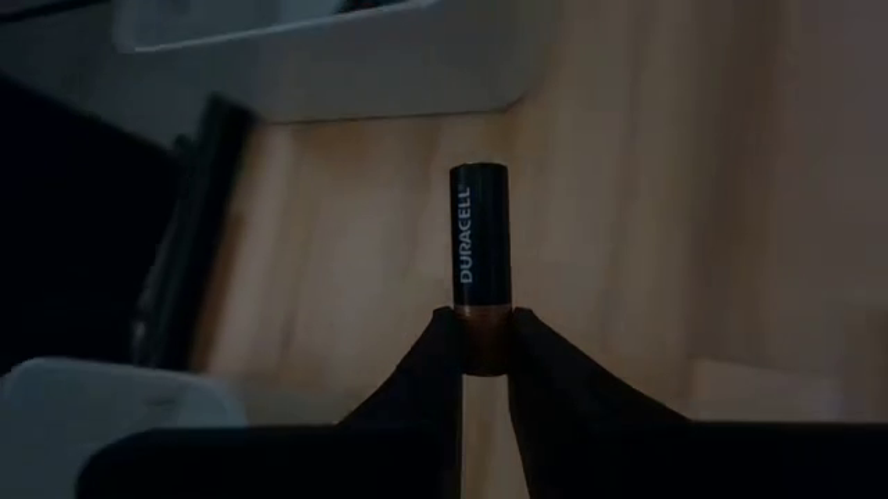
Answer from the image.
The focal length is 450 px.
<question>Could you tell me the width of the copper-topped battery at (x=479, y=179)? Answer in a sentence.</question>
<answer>For the copper-topped battery at (x=479, y=179), the width is 13 millimetres.</answer>
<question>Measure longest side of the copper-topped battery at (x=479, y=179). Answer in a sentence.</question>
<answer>The longest visible dimension of the copper-topped battery at (x=479, y=179) is 47 millimetres.</answer>
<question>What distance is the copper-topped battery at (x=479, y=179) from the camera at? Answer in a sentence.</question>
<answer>From the lens, the copper-topped battery at (x=479, y=179) is about 102 millimetres away.</answer>
